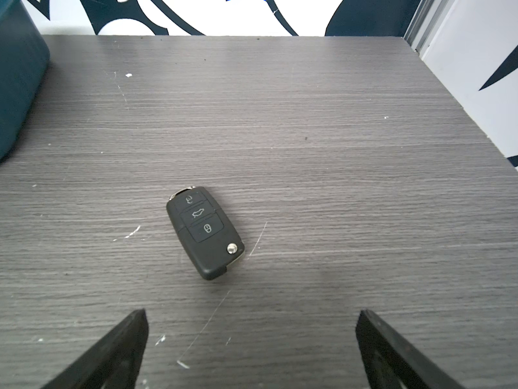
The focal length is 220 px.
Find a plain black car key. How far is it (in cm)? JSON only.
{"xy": [208, 237], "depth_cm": 14.7}
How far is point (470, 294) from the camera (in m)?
0.145
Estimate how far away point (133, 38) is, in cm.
35.3
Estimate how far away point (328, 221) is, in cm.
17.2
